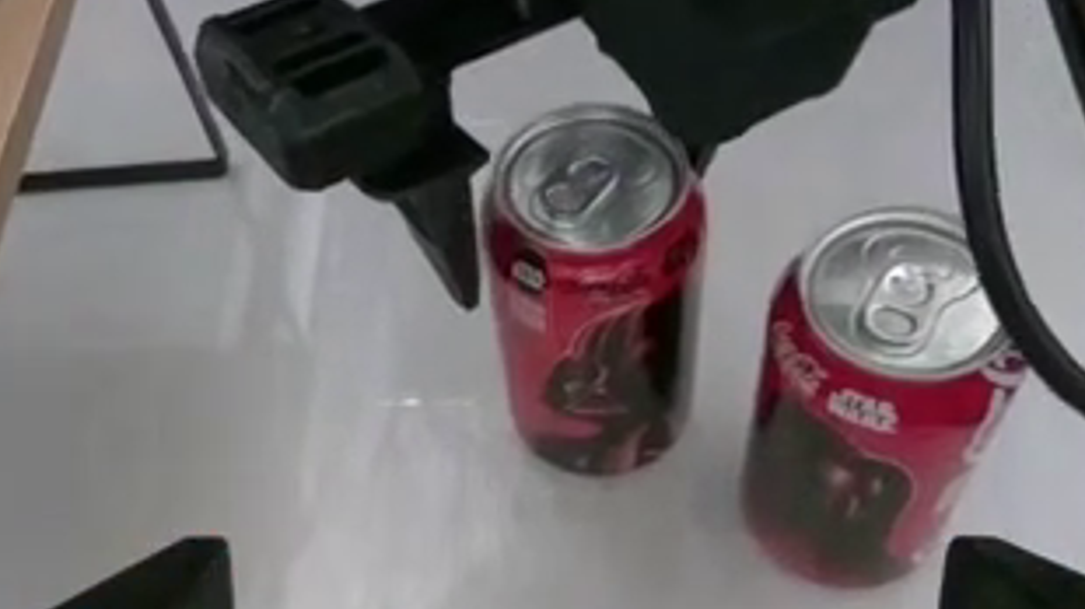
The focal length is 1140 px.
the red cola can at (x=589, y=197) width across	5.8 cm
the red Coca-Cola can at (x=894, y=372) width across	5.8 cm
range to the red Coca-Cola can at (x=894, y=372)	27.2 cm
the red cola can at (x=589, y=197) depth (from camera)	30.5 cm
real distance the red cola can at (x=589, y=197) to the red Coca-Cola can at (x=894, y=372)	9.1 cm
